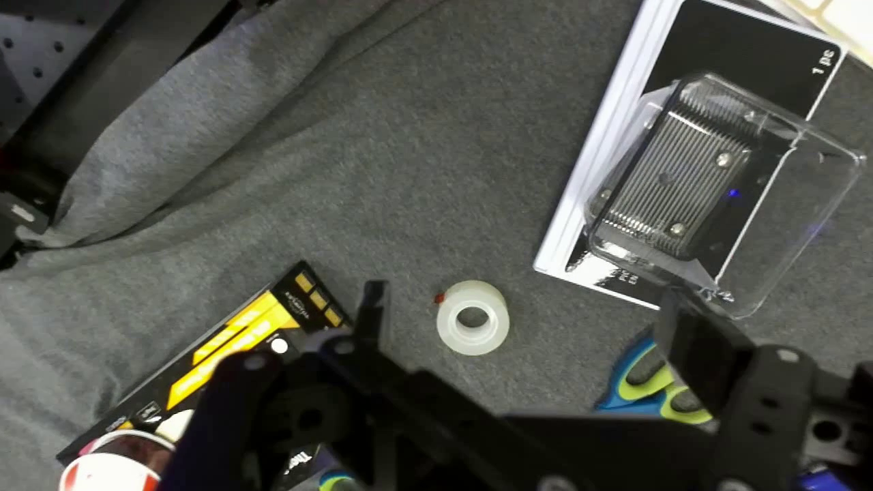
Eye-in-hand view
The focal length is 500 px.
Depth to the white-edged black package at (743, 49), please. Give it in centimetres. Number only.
31.0

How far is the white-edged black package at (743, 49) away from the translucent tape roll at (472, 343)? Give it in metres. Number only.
0.264

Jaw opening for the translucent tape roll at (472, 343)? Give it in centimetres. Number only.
5.5

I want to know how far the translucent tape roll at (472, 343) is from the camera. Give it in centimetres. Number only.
38.1

